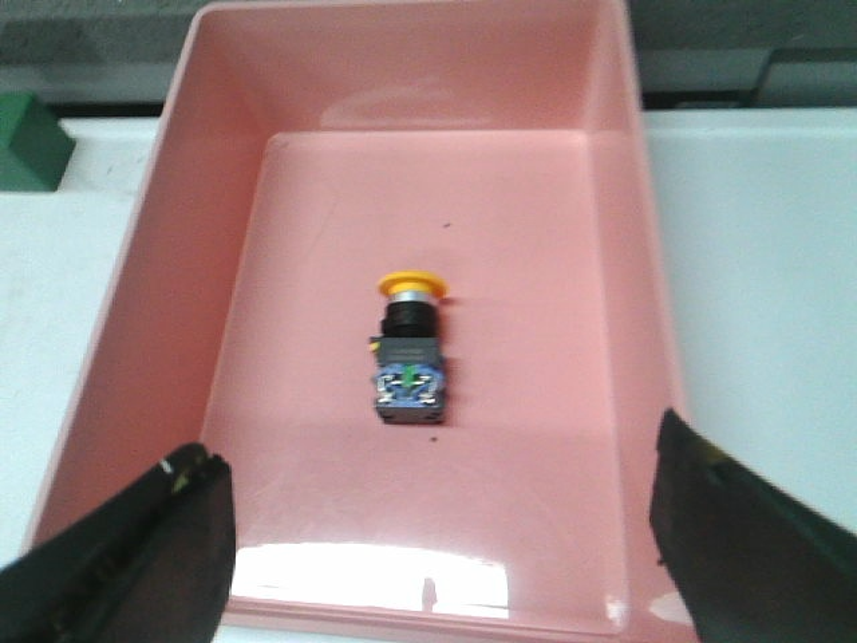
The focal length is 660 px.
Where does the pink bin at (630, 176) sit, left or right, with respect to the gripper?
Right.
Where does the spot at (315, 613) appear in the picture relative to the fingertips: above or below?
Below.
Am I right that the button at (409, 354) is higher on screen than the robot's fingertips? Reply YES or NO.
YES.
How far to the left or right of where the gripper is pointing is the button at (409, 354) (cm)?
1.2 cm left.
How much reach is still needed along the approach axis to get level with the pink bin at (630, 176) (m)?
0.223 m.
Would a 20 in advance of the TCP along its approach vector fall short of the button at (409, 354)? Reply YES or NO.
NO.
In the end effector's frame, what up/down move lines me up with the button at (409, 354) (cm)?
6.8 cm down.
